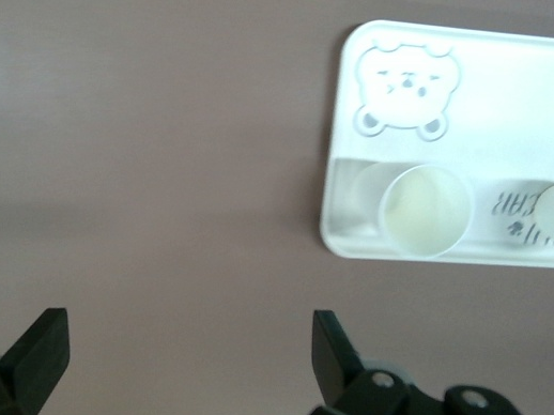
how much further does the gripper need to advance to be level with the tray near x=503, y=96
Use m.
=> approx. 0.243 m
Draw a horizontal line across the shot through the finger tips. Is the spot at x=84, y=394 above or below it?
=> below
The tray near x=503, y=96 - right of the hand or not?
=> yes
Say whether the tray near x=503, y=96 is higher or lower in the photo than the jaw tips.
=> higher
